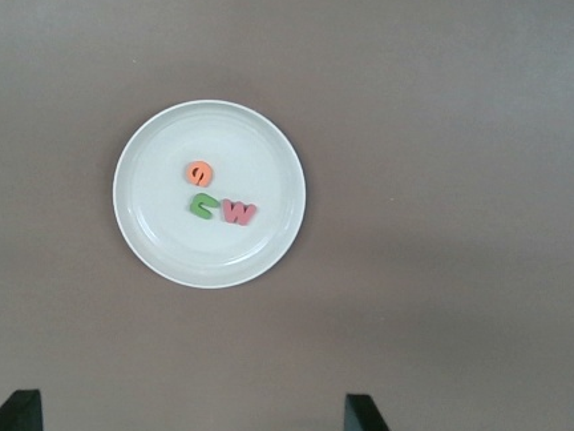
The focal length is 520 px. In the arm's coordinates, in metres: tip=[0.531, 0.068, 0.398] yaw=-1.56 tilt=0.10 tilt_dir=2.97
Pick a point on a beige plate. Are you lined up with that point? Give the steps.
Beige plate: at (161, 237)
Where the gripper would land: (224, 194)
Error right in the picture ~ -0.070 m
Error up in the picture ~ -0.046 m
Picture right, in the arm's axes = (cos(yaw), sin(yaw)) = (cos(-1.56), sin(-1.56)) = (0.011, -1.000)
Picture up, in the arm's axes = (-sin(yaw), cos(yaw)) = (1.000, 0.011)
Move = error right * picture right + error up * picture up = -0.070 * (0.011, -1.000) + (-0.046) * (1.000, 0.011) = (-0.047, 0.069) m
Target = tip + move = (0.531, 0.068) + (-0.047, 0.069) = (0.484, 0.137) m
Length of the move = sqrt((-0.047)**2 + 0.069**2) = 0.083 m
Lined up (within 0.02 m)? 0.083 >= 0.02, so no
